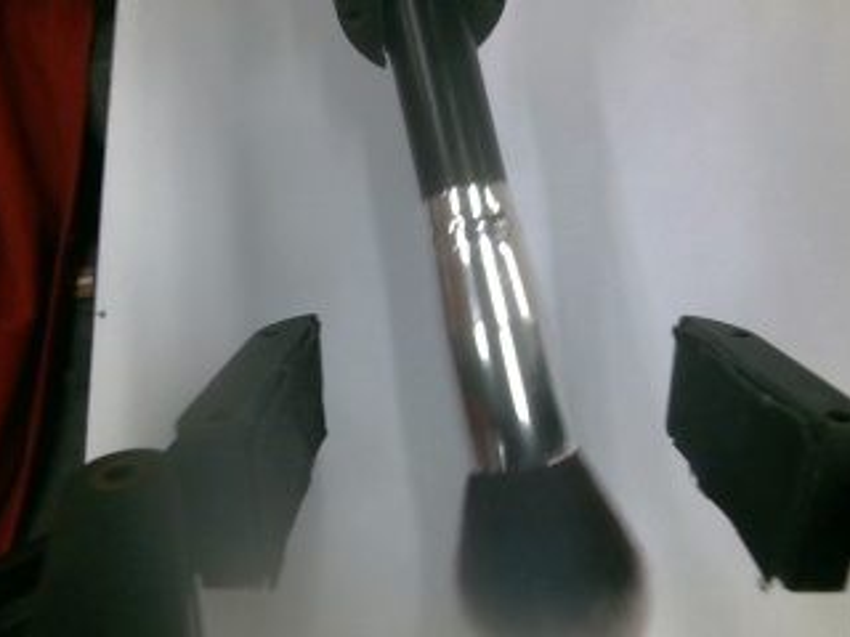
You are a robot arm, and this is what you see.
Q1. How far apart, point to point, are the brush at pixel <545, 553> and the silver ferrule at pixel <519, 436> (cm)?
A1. 1.7 centimeters

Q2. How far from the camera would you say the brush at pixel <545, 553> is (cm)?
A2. 8.3 centimeters

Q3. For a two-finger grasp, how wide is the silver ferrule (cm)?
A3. 1.6 centimeters

